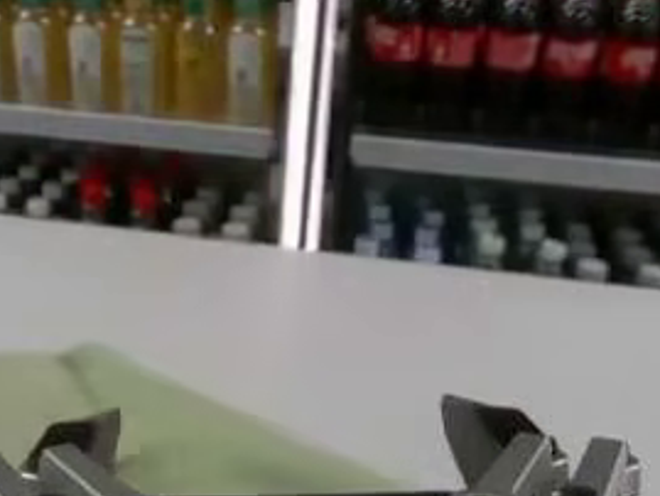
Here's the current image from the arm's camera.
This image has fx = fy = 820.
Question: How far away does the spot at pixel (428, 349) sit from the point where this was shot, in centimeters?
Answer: 44.3

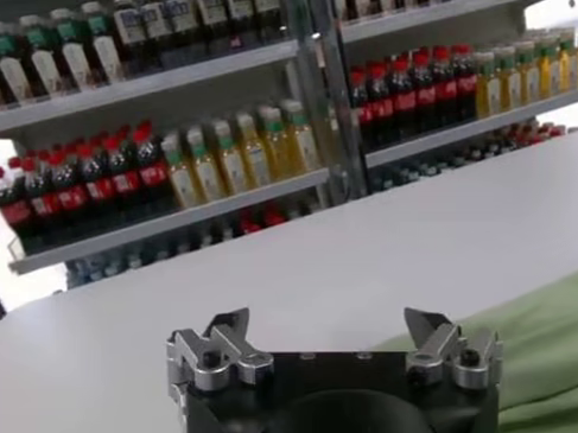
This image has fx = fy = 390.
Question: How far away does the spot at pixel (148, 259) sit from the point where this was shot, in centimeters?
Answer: 124.3

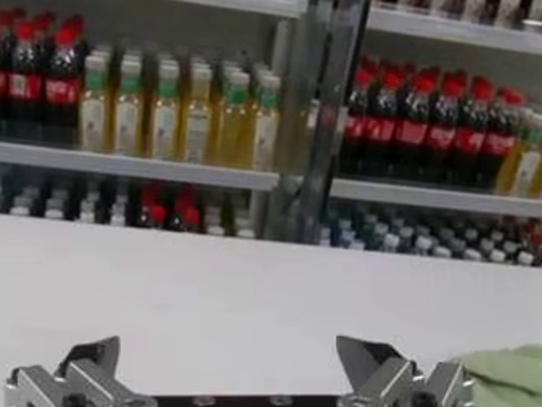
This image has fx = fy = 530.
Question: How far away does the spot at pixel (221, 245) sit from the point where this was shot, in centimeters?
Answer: 59.7

